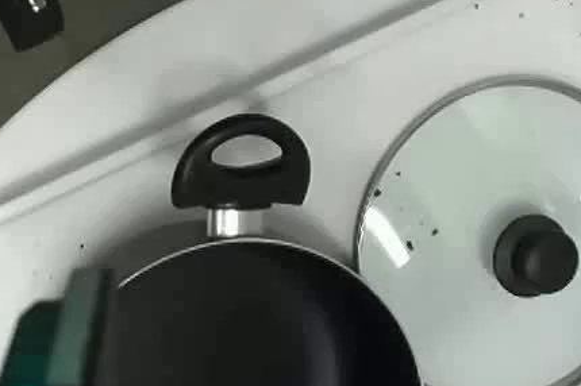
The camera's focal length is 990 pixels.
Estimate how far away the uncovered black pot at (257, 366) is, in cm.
65.4
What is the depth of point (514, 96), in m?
0.709
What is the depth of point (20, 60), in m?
1.414
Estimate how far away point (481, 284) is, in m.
0.728
